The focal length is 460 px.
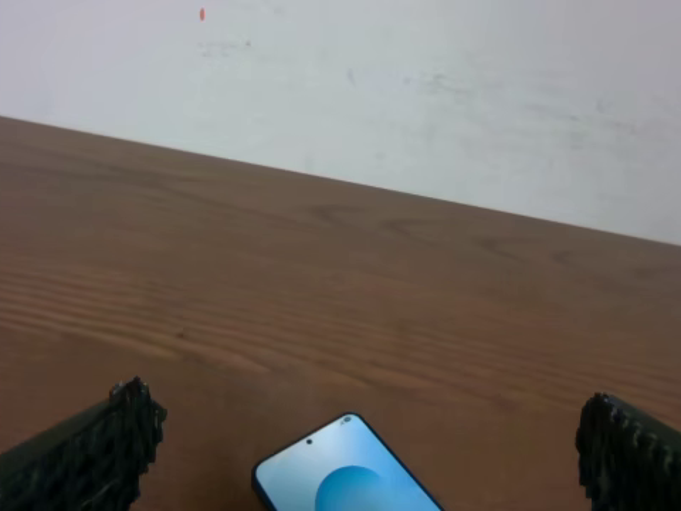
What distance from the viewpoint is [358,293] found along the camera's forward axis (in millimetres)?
410

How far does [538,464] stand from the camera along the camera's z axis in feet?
0.939

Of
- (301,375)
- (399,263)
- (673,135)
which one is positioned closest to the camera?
(301,375)

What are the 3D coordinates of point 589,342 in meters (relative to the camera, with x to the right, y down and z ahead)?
(0.226, 0.079, 0.404)

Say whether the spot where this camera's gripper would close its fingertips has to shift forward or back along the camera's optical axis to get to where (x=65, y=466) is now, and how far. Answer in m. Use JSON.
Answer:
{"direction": "back", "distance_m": 0.020}

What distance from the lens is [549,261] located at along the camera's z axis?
521 mm

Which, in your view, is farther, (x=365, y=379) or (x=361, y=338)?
(x=361, y=338)

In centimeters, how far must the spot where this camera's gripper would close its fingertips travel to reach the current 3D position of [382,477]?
18.3

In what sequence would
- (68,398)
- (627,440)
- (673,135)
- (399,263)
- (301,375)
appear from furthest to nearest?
(673,135) > (399,263) > (301,375) > (68,398) > (627,440)

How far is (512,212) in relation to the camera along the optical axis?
2.046 feet

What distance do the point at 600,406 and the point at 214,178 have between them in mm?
522

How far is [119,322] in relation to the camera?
0.335 meters

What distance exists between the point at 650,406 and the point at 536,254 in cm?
22.0

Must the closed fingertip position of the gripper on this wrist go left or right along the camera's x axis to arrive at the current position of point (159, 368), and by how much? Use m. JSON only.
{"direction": "left", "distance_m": 0.122}

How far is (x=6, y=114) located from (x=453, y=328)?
60.5 centimetres

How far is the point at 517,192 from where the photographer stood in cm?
60.8

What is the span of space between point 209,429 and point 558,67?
0.526 meters

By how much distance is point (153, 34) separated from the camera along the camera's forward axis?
53.7cm

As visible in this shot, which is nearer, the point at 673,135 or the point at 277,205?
the point at 277,205

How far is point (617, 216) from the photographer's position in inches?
24.32

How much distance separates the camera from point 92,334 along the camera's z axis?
323 mm

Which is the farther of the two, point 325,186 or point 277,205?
point 325,186

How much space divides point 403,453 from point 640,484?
0.714 ft

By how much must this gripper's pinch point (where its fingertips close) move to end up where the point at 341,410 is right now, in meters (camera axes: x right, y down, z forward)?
(-0.004, 0.067, 0.204)

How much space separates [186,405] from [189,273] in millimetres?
137

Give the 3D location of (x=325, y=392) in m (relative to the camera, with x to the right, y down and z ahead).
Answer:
(-0.009, 0.092, 0.311)

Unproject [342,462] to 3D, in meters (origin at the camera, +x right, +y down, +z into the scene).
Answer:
(0.002, 0.116, 0.259)
